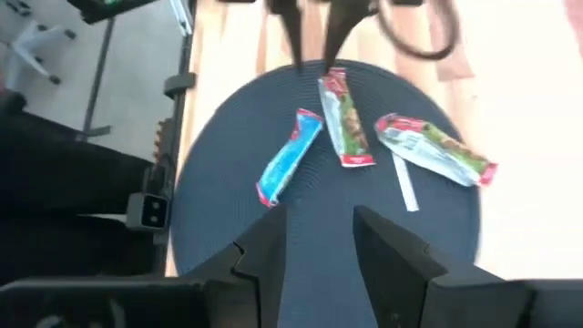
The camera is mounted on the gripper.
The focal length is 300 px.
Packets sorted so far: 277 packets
how far apart the thin white strip at <405, 186> and the spot at <491, 24>
Answer:
about 21.7 cm
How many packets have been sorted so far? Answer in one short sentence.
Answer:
So far, 277 packets have been sorted.
From the camera, how far is the spot at <491, 24>?
Answer:
about 34.0 cm
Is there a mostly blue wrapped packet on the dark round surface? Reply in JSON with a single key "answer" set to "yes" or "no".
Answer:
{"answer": "yes"}
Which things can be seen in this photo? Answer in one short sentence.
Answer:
In view are three small wrapped packets, a thin white strip, a dark round mat, a wooden table, black gripper fingers and part of a chair base.
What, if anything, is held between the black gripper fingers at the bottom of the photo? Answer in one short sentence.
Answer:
The gripper fingers at the bottom are open and holding nothing.
